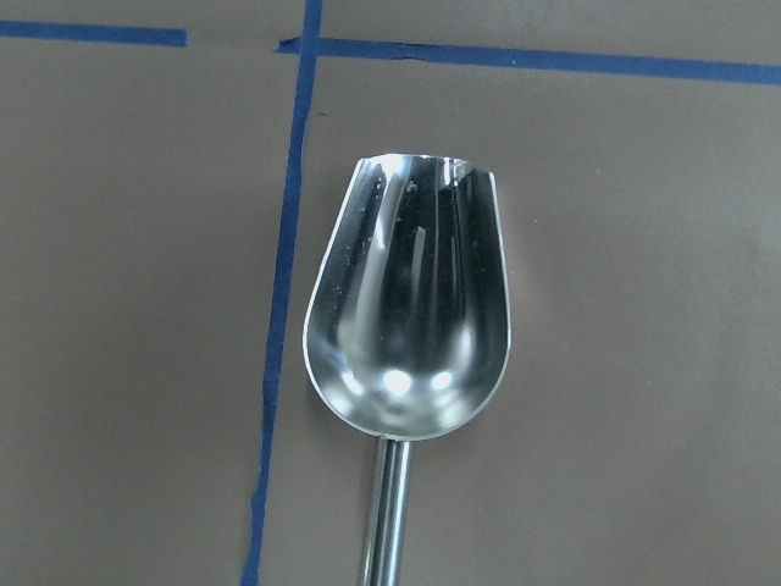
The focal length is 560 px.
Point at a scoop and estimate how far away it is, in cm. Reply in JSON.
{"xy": [408, 322], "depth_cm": 28.8}
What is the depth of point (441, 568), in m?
0.307
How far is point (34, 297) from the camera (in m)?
0.332
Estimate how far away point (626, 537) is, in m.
0.298
